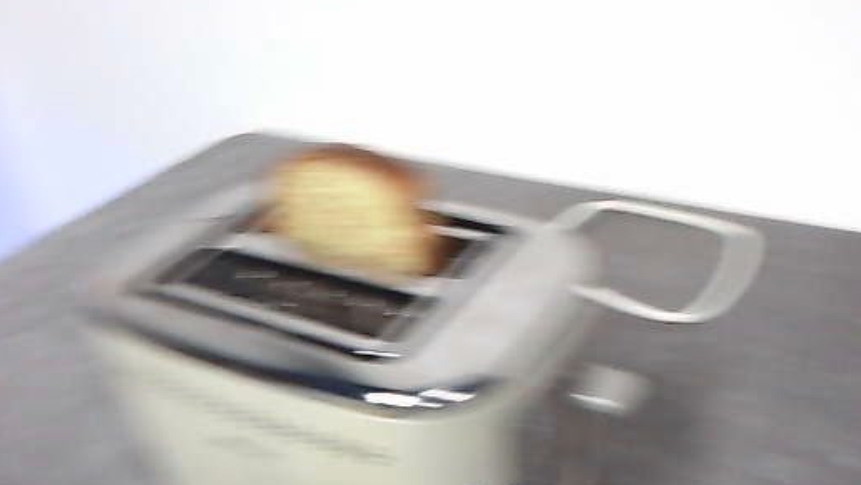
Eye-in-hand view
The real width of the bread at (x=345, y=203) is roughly 6.1 cm.
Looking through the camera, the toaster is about 31.9 cm away.
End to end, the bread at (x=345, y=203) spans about 9.0 cm.
